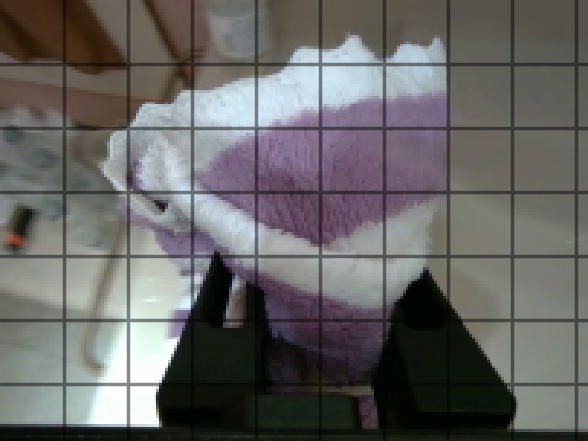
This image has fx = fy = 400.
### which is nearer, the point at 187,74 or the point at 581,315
Going with the point at 581,315.

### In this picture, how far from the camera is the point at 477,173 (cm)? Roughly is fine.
The depth is 46 centimetres.

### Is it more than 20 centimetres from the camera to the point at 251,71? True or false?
True.

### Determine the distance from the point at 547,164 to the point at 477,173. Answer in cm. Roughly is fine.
The distance is about 7 centimetres.

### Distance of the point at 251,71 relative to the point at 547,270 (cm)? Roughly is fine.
Best guess: 40 centimetres.

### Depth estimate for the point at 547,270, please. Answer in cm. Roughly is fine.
It's roughly 44 centimetres from the lens.

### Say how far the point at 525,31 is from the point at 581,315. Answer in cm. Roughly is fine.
30 centimetres or so.

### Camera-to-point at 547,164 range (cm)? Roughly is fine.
Roughly 43 centimetres from the viewpoint.

